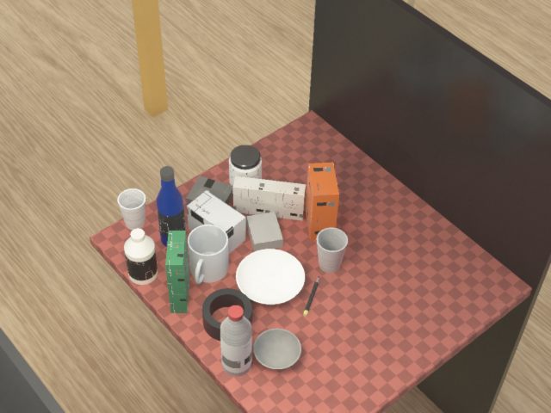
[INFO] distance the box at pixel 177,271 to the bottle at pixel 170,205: 0.19 metres.
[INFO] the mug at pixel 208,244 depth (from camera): 2.15 metres.
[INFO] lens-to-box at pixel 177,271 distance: 1.94 metres.
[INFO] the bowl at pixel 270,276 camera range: 2.12 metres.
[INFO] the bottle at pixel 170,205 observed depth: 2.07 metres.
